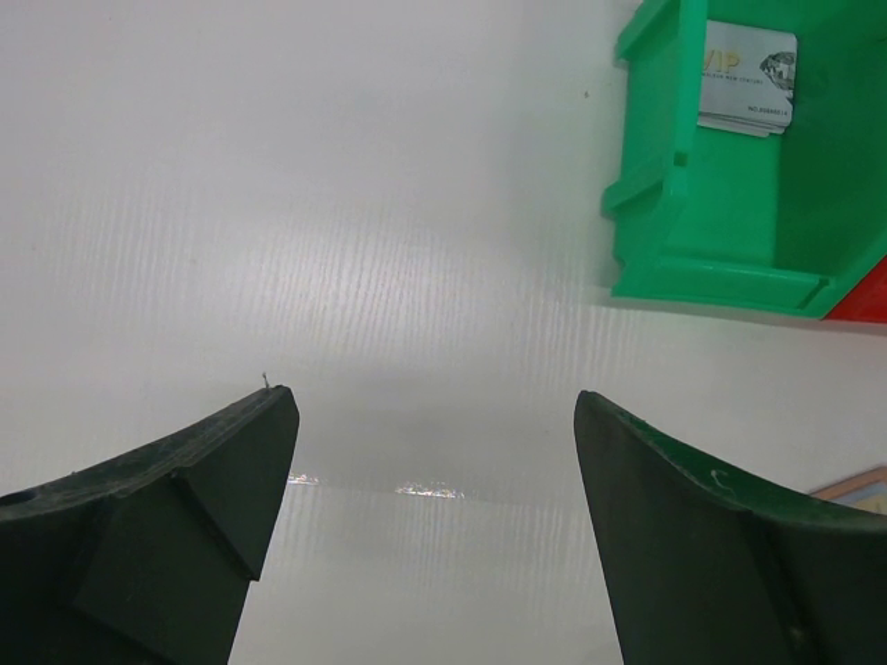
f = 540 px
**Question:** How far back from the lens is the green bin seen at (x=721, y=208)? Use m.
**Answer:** 0.315 metres

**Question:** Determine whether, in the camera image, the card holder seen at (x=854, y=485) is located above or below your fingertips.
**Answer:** Below

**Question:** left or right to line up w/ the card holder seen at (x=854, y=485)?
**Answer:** Right

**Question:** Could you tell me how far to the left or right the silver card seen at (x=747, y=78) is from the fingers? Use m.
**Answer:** Right by 0.174 metres

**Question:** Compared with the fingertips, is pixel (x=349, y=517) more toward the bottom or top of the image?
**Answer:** Bottom

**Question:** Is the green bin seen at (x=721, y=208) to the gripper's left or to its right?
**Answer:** Right

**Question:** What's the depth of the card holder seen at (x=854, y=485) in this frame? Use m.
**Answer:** 0.323 metres

